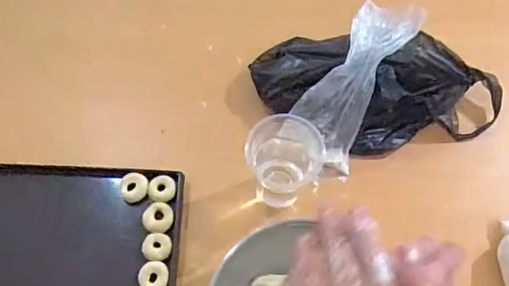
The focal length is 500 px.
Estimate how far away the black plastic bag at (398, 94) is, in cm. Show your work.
Edge pixels: (261, 100), (502, 88)
Real span ~ 32.9 cm
Apparent span = sqrt((502 - 261)**2 + (100 - 88)**2) = 241 px
Depth = focal length * real span / apparent span = 500 * 32.9 / 241 = 68.3 cm
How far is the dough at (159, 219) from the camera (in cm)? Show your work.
Edge pixels: (141, 218), (174, 218)
Real span ~ 4.3 cm
Apparent span = 174 - 141 = 33 px
Depth = focal length * real span / apparent span = 500 * 4.3 / 33 = 65.2 cm
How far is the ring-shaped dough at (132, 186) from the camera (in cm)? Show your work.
Edge pixels: (134, 172), (134, 203)
Real span ~ 4.2 cm
Apparent span = 203 - 172 = 31 px
Depth = focal length * real span / apparent span = 500 * 4.2 / 31 = 67.7 cm
